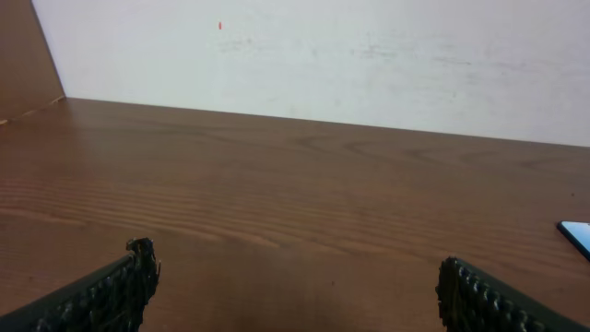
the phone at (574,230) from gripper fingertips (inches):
17.3
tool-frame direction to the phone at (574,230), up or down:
down
